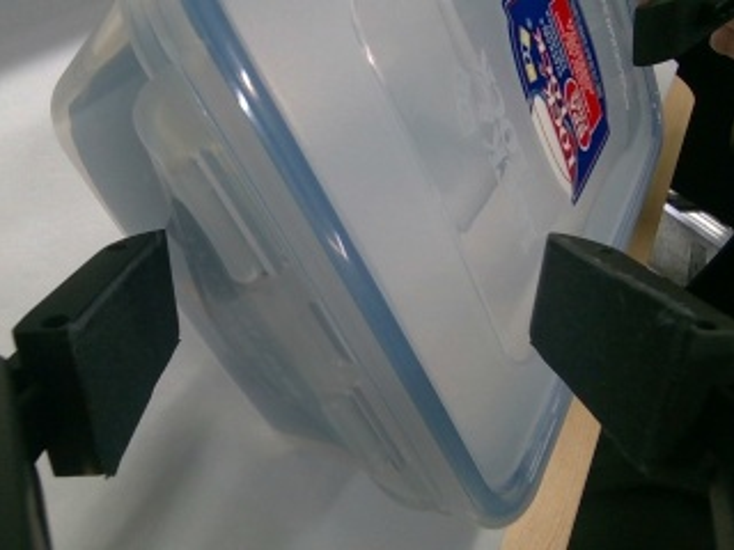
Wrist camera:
Let me know the depth of point (60,356). Answer: approximately 2.5 in
Less than 2 in from the camera: is that where point (246,509) is? Answer: no
Measure point (40,37) to point (271,404), straight line. Answer: approximately 6.6 in
